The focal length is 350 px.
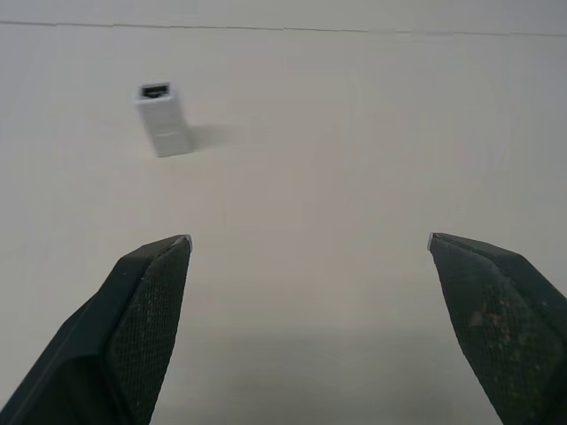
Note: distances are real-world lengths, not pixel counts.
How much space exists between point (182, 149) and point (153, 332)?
0.133 metres

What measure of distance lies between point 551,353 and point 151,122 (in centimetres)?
17.3

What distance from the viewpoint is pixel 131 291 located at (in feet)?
0.214

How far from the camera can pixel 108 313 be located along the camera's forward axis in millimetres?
61

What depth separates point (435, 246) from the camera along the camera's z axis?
0.326 ft

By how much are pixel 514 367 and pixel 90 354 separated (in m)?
0.075

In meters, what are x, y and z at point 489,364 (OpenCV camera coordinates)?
(0.043, 0.032, 0.073)

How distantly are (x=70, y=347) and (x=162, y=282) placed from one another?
2.4 cm

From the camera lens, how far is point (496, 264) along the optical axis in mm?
72

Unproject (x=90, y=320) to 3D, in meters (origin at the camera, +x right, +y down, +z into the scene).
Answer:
(-0.034, 0.018, 0.061)

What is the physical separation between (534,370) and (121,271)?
3.12 inches

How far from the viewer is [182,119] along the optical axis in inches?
6.97

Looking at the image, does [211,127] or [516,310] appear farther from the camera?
[211,127]

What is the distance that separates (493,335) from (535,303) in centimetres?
1.3

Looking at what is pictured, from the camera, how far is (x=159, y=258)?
0.254ft

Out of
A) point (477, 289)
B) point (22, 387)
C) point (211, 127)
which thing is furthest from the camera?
point (211, 127)

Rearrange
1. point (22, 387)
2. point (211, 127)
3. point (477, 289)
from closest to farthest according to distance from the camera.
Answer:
1. point (22, 387)
2. point (477, 289)
3. point (211, 127)

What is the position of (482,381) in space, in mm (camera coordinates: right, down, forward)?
(43, 36, 76)

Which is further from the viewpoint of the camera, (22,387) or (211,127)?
(211,127)

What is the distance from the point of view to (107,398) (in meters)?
0.058

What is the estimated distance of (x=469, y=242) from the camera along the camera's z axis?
0.088 m

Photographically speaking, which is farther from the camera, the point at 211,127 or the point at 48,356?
the point at 211,127

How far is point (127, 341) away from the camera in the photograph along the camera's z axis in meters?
0.062
